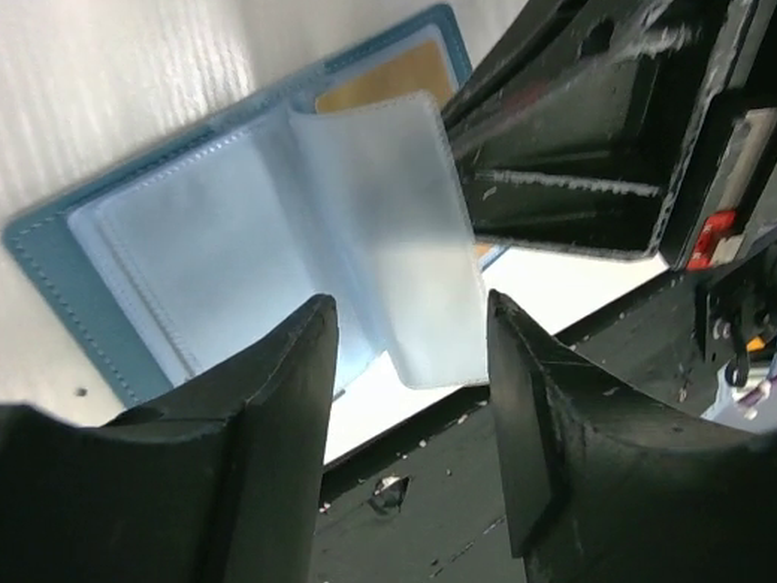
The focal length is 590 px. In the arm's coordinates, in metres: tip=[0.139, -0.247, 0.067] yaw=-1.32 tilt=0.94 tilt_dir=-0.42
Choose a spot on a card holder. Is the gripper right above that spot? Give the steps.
Card holder: pixel (205, 277)
Going straight down, the gripper lands at: (313, 272)
Offset right in the picture ≈ -0.033 m
Offset up in the picture ≈ 0.003 m
Picture right, in the arm's axes = (cos(yaw), sin(yaw)) = (cos(-1.32), sin(-1.32)) = (0.248, -0.969)
Picture up, in the arm's axes = (-sin(yaw), cos(yaw)) = (0.969, 0.248)
Move = offset right * picture right + offset up * picture up = -0.033 * (0.248, -0.969) + 0.003 * (0.969, 0.248) = (-0.005, 0.033) m
New position = tip + move = (0.139, -0.247) + (-0.005, 0.033) = (0.134, -0.214) m
Length of the move = sqrt((-0.005)^2 + 0.033^2) = 0.033 m
Lined up (within 0.02 m)? 0.033 >= 0.02, so no
